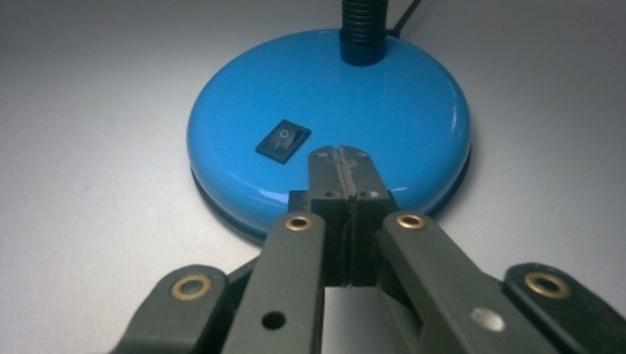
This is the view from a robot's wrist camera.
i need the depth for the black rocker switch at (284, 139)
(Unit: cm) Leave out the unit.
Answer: 13.8
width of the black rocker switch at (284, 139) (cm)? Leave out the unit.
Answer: 2.0
